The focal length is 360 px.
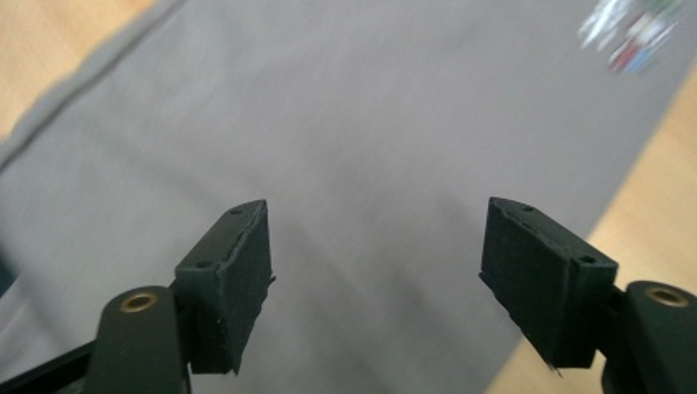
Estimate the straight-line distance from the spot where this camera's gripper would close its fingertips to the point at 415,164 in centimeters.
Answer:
6.9

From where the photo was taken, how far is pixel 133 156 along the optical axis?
6.51 inches

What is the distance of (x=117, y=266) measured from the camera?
15.2 cm

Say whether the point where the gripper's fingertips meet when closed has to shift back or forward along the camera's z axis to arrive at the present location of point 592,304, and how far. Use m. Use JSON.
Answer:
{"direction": "back", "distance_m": 0.044}

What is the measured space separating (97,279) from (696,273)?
0.262 m

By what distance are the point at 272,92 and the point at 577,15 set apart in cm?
18.4

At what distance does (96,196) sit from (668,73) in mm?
303

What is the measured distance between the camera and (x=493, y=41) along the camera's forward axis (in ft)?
0.652

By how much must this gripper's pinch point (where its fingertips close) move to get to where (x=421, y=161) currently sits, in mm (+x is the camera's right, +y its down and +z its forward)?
(27, -26, 60)

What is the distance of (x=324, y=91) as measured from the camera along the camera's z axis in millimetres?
182

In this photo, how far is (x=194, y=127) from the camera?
0.561 feet

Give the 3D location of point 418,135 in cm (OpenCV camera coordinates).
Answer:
(3.5, -3.1, 17.7)

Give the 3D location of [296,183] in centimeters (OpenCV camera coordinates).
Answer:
(-2.3, -0.7, 16.7)

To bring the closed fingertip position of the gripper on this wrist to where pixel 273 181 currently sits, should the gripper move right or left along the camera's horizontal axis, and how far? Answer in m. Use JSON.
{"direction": "left", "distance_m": 0.043}

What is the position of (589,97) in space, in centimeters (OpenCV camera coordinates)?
(13.0, -5.4, 19.0)

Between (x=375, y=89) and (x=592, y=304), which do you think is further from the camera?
(x=375, y=89)

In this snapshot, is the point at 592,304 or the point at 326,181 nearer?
the point at 592,304

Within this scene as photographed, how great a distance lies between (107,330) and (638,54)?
0.889ft

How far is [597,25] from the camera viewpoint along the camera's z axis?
20.7 centimetres

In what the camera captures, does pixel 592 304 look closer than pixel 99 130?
Yes

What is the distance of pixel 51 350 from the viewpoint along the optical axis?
0.141 m

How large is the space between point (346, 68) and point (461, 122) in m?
0.066

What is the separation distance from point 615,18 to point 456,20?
9.7 centimetres

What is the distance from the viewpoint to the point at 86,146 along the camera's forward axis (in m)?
0.165

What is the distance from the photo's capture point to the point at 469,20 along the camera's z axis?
202 millimetres
